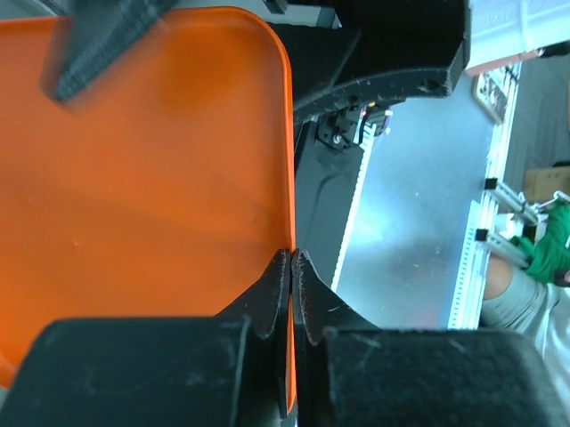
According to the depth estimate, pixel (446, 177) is 72.6 cm from the camera.
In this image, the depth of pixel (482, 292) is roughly 79.9 cm.
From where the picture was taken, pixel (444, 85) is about 13.3 cm away.
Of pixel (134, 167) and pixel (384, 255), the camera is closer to pixel (134, 167).
